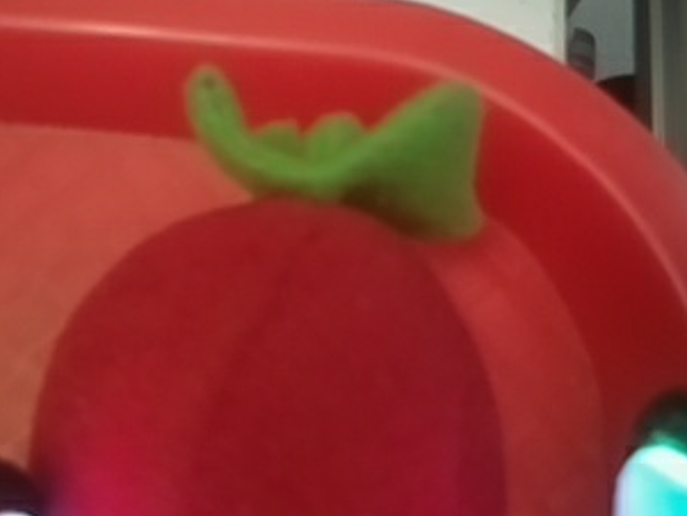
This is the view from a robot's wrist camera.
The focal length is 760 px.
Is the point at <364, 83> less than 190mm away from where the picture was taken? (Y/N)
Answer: Y
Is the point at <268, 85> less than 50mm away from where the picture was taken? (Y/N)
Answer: N
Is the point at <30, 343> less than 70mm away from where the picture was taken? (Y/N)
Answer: N
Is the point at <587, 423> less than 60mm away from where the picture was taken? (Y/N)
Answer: N
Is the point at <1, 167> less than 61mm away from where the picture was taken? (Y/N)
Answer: N
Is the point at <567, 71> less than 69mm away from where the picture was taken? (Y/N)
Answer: N
